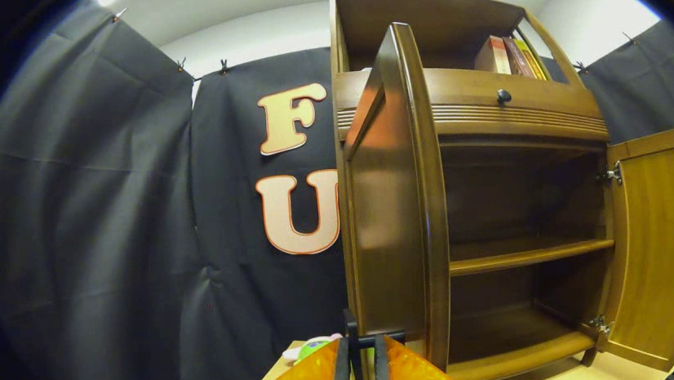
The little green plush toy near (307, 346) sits fifty-seven centimetres from the camera.
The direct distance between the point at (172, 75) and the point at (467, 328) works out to one hundred forty-nine centimetres.
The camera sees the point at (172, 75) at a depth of eighty-five centimetres.
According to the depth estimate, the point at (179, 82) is ninety centimetres from the camera.
